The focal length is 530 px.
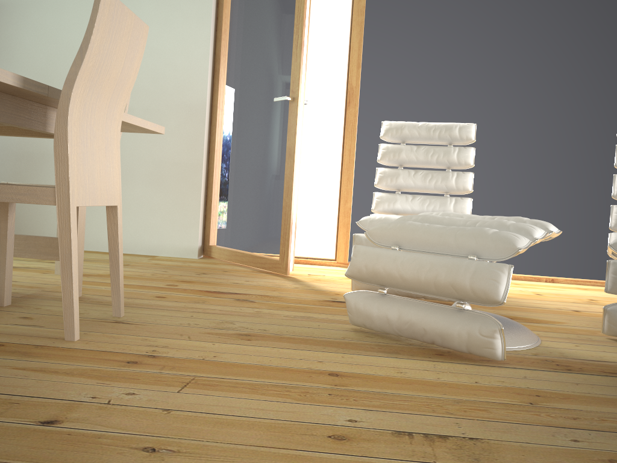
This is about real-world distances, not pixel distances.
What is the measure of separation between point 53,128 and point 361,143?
2162 mm

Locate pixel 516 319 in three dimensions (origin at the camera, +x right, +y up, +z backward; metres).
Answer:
(0.88, -0.44, -2.26)

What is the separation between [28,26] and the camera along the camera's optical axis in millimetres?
3646

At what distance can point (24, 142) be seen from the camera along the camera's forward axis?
3671 millimetres

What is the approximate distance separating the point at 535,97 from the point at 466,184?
99 centimetres

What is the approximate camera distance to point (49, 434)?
38.0 inches

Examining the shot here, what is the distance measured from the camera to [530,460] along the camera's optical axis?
99 cm

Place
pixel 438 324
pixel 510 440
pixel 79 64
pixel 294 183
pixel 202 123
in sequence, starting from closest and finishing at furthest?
1. pixel 510 440
2. pixel 79 64
3. pixel 438 324
4. pixel 294 183
5. pixel 202 123

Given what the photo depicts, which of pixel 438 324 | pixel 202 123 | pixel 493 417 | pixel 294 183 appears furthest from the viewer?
pixel 202 123

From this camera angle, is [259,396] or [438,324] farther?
[438,324]

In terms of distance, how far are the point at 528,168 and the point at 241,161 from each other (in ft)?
6.24

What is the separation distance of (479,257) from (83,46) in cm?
134

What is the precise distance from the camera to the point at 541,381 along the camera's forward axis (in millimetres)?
1450

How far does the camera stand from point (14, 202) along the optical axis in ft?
5.02

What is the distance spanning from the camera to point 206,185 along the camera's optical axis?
3.70 meters

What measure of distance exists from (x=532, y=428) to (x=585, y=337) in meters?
1.04

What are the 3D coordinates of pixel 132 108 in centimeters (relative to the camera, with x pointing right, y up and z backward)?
(-119, 72, -361)

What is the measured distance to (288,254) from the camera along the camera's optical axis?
3.01 m

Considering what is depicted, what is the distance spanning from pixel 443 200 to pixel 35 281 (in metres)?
2.13

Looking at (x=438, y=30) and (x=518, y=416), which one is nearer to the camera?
(x=518, y=416)

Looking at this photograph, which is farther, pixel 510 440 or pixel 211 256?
pixel 211 256

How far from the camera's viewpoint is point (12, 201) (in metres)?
1.53

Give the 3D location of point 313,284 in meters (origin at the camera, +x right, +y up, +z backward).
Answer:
(0.03, -0.37, -2.85)
